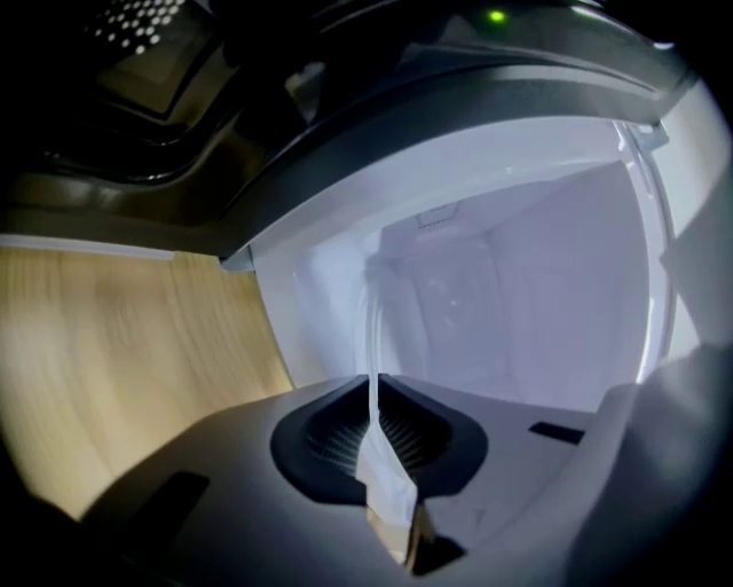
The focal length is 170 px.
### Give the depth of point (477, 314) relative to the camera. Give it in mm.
~291 millimetres.

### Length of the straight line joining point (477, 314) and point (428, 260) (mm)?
~136 millimetres.

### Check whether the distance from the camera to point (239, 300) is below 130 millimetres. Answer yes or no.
Yes.

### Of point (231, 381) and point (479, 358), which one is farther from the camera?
Point (479, 358).

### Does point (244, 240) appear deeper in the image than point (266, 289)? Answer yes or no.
No.

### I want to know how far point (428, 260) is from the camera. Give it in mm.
~312 millimetres.

